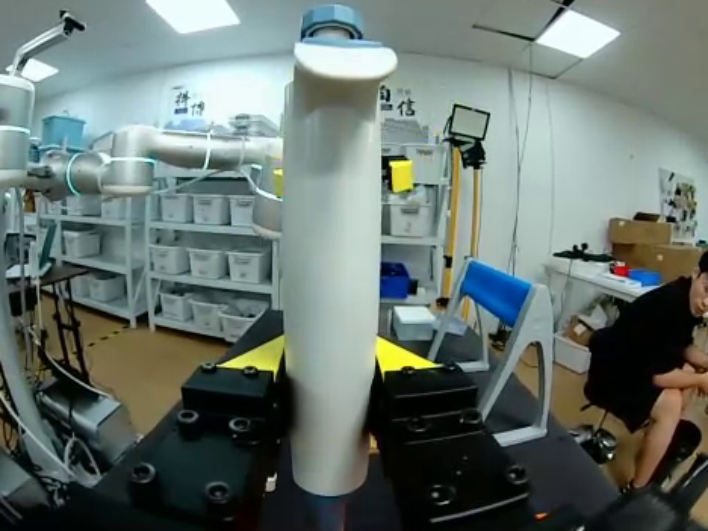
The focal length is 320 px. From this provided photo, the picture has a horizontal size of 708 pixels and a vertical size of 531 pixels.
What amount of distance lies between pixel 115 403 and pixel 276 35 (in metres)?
2.872

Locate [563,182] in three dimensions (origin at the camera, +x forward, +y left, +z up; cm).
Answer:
(262.1, -212.2, 74.9)

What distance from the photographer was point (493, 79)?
2479 mm

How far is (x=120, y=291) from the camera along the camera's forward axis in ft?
8.548

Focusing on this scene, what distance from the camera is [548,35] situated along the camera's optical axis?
1.692 m

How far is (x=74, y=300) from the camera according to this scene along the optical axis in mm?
2391

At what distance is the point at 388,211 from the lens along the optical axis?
2146 millimetres

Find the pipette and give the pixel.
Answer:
[330,279]

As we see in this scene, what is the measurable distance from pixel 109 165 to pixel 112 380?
65.23 inches

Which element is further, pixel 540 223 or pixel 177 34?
pixel 540 223

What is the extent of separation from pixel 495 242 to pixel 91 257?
155.69 inches

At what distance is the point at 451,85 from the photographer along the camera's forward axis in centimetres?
250.3

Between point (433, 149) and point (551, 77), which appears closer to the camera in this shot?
point (433, 149)

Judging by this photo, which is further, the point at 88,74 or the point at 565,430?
the point at 88,74

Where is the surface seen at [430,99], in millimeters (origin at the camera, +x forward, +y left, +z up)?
(2529, -713, 1468)

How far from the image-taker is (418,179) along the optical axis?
2.149 m

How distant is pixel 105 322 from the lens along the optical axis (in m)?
2.265

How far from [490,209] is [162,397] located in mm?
2910
